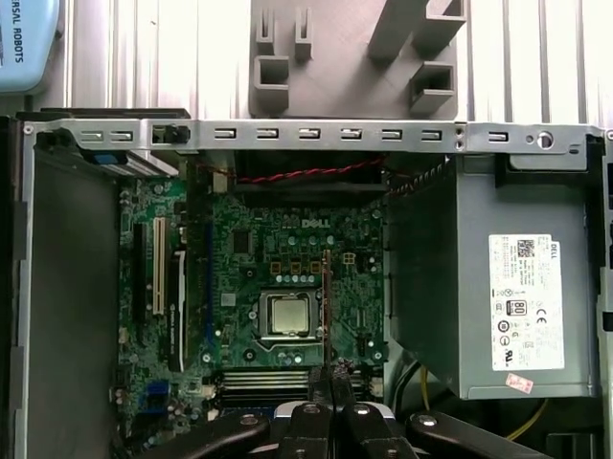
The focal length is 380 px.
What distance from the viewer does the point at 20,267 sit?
0.639 feet

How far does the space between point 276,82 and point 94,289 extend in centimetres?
24.1

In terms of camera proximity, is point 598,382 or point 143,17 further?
point 143,17

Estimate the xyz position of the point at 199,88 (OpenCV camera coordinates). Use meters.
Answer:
(-0.104, -0.144, 0.372)

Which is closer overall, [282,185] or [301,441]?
[301,441]

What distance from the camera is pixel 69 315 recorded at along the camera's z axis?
26.0 centimetres

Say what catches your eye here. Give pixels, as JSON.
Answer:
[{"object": "ram", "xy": [328, 297]}]

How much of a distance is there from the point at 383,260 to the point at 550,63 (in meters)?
0.271

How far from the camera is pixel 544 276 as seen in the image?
21.8cm

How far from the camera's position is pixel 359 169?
213mm

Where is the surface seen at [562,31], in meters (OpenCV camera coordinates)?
(0.268, -0.212, 0.390)

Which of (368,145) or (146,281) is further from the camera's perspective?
(146,281)

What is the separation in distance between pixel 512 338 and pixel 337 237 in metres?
0.176

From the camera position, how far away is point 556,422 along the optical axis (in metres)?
0.256

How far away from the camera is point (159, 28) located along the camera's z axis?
37.2 cm

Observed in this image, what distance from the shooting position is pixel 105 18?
14.58 inches

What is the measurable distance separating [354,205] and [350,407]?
0.717 ft

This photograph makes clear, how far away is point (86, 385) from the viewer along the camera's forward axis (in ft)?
0.953
